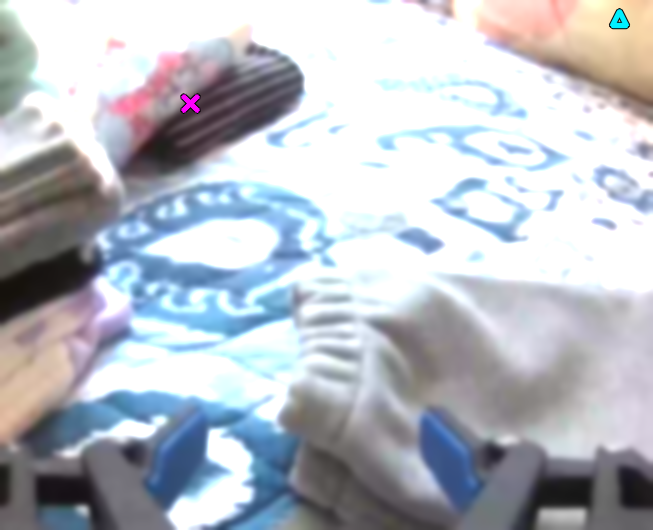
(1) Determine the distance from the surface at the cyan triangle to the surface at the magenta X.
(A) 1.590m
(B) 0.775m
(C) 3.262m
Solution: B
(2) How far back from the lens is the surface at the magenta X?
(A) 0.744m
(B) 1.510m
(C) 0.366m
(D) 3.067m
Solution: C
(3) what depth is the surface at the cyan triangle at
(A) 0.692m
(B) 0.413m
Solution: A
